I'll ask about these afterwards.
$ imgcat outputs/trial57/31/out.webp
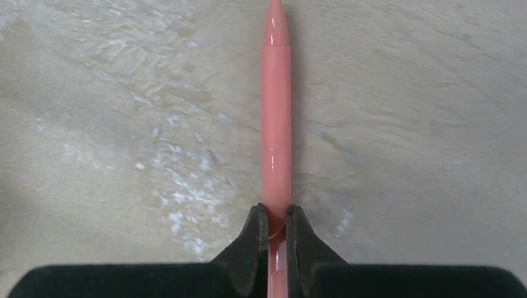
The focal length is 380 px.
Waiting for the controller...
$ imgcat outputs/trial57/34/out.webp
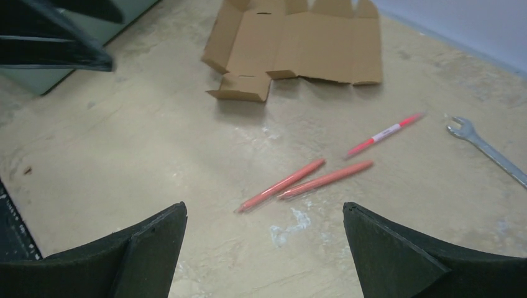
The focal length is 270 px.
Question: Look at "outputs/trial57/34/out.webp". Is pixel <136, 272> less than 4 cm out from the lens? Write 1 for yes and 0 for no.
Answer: 0

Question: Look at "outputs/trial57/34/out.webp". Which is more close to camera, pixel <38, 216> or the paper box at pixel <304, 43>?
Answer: pixel <38, 216>

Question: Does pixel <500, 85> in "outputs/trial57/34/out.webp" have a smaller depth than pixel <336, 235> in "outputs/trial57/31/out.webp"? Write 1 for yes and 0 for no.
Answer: 0

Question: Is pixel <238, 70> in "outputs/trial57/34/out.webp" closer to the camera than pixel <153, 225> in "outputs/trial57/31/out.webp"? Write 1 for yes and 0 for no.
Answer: 0

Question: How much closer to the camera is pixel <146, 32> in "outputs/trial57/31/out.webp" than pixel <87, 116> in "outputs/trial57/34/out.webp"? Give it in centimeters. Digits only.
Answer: 33.4

